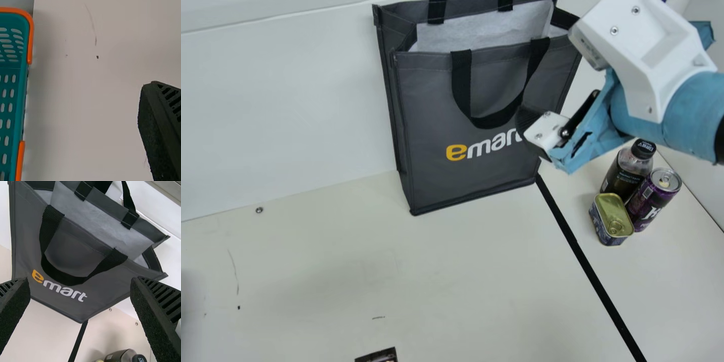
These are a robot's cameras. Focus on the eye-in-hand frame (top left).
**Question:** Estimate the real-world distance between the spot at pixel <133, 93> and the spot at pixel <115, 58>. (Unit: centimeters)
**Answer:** Roughly 7.5 centimeters.

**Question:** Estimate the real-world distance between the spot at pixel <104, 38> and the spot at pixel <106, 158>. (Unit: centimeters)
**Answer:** Roughly 22.2 centimeters.

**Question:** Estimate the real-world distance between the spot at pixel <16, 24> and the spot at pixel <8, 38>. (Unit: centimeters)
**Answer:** Roughly 5.7 centimeters.

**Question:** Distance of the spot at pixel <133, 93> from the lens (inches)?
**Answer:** 18.8 inches from the camera.

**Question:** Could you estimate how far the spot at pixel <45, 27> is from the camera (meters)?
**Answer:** Somewhere near 0.530 meters.

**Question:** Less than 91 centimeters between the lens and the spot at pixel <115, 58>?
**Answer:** yep

